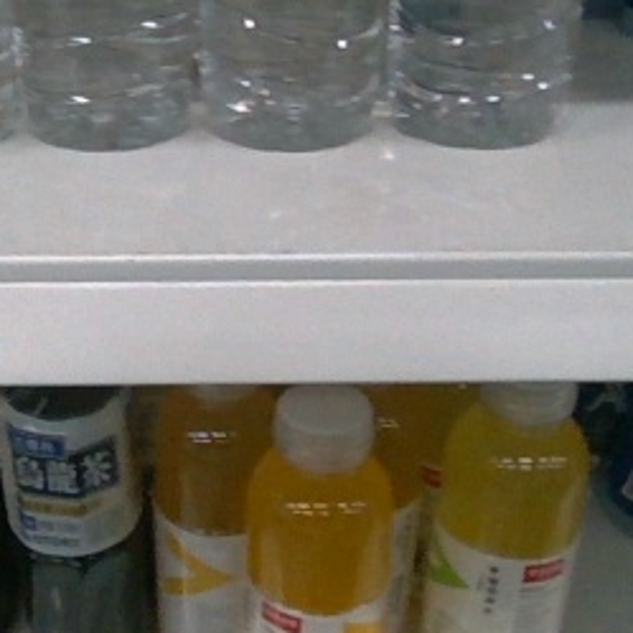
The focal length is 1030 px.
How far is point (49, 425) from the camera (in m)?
0.43
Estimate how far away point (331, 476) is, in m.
0.41
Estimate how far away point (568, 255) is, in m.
0.28
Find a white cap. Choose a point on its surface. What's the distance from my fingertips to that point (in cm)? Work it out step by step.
Where the fingertips would meet: pixel (295, 561), depth ≈ 10.0 cm
White cap: pixel (324, 420), depth ≈ 41.0 cm
Ahead = object depth - fingertip depth = 41.0 - 10.0 = 31.0 cm
Right of the fingertips ≈ 3.8 cm
Down from the fingertips ≈ 1.4 cm
Straight-line distance = √(ahead² + right² + down²) = √(31.0² + 3.8² + 1.4²) = 31.3 cm
